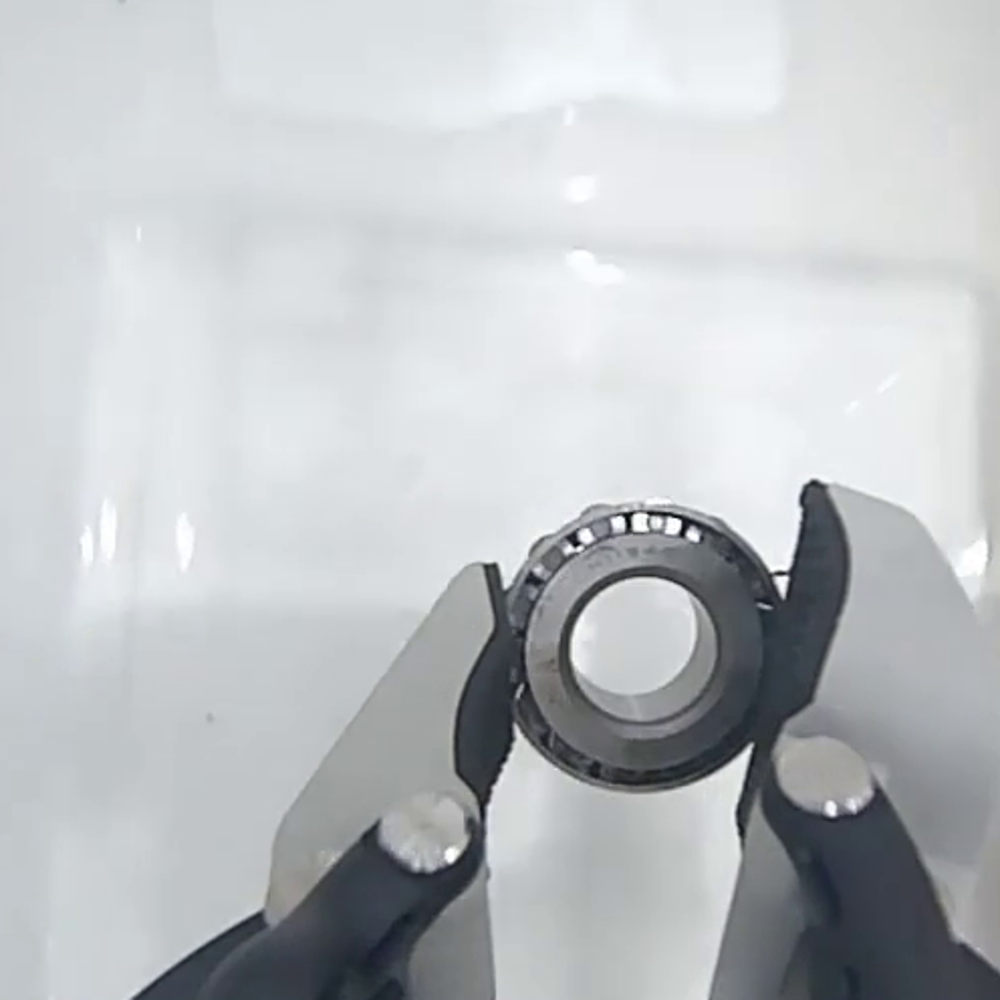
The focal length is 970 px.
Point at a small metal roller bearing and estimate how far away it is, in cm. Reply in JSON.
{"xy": [682, 730], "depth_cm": 12.0}
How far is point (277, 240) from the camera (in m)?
0.176
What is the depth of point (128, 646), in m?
0.170
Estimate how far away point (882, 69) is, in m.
0.127
